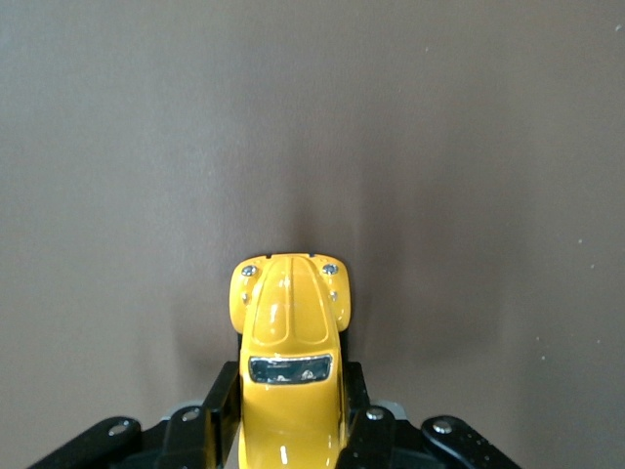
1. distance camera the point at (231,241)
Somewhere near 16.0 cm.
2. distance camera the point at (541,364)
Somewhere near 17.3 cm.
3. distance camera the point at (186,137)
Somewhere near 15.5 cm.
4. distance camera the point at (253,185)
Somewhere near 15.8 cm.
5. distance camera the point at (43,380)
Somewhere near 16.1 cm.
6. distance camera the point at (90,106)
Somewhere near 15.2 cm.
7. Quick one: depth of the point at (38,237)?
Roughly 15.6 cm from the viewpoint.
